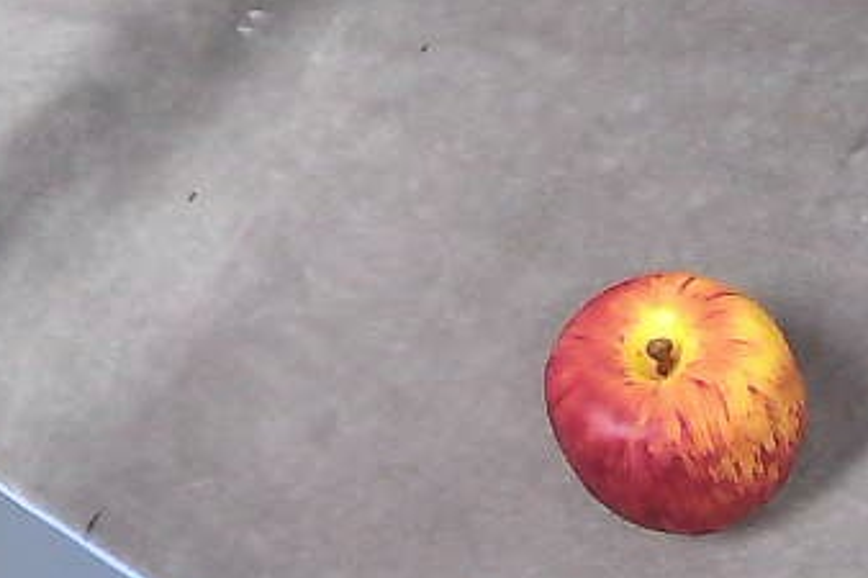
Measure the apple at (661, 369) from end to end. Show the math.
True size ~ 7.4 cm
Opposite edges: (619, 285), (736, 520)
Apparent size = sqrt((736 - 619)**2 + (520 - 285)**2) = 263 px
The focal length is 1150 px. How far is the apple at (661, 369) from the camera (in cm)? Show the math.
Depth = focal length * true size / apparent size = 1150 * 7.4 / 263 = 32.4 cm
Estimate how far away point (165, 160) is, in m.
0.544
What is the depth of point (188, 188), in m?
0.530
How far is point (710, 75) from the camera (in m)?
0.433
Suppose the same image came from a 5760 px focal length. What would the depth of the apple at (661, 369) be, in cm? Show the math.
Depth = focal length * true size / apparent size = 5760 * 7.4 / 263 = 162.1 cm
